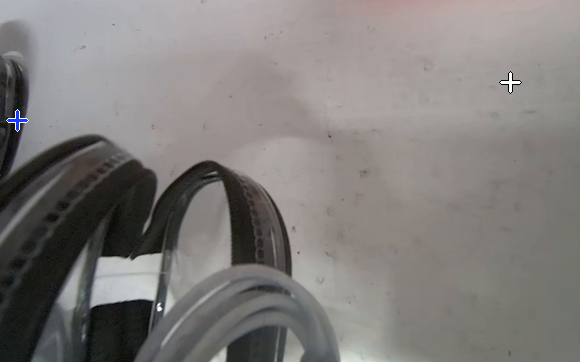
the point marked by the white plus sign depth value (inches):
5
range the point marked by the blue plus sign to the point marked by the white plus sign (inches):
12
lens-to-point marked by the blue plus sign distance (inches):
10
